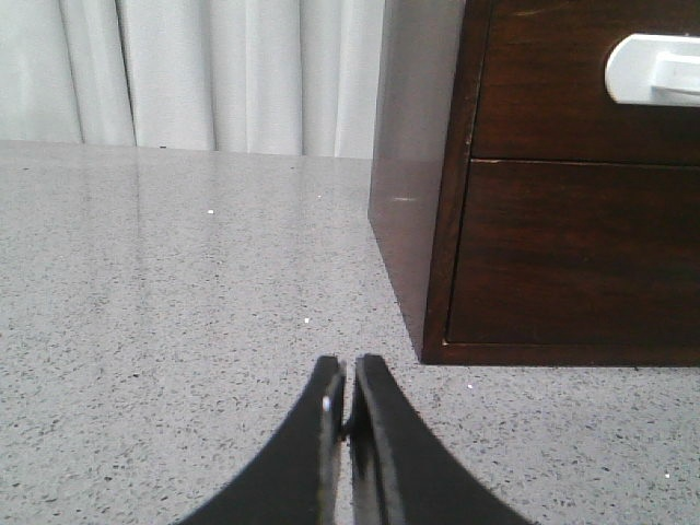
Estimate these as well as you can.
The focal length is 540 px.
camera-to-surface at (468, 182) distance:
25.6 centimetres
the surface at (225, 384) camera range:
26.9 centimetres
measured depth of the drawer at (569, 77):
24.3 centimetres
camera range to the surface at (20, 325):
30.9 centimetres
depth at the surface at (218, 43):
69.5 centimetres
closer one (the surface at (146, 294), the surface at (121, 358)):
the surface at (121, 358)
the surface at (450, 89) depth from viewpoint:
24.4 centimetres
